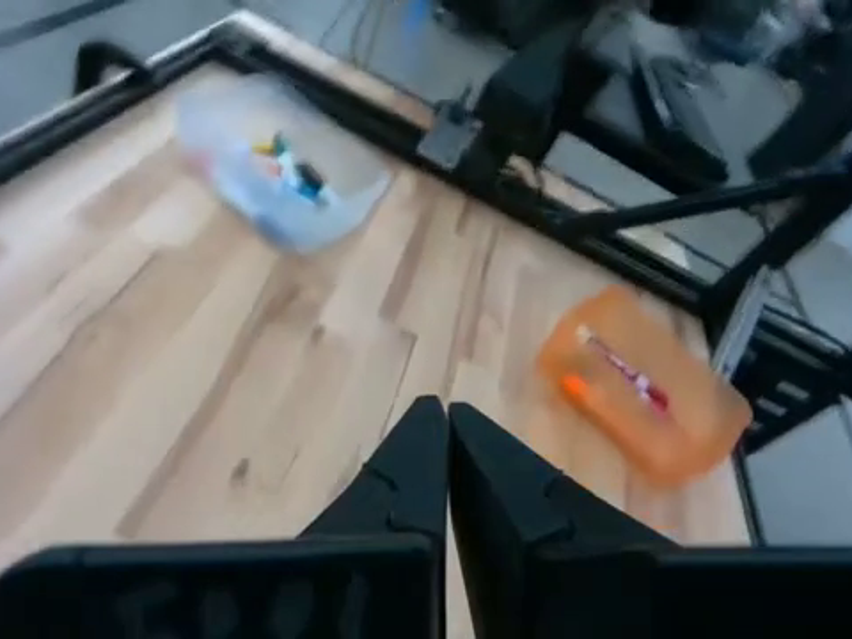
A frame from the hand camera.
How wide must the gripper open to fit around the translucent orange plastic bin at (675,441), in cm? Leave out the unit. 19.4
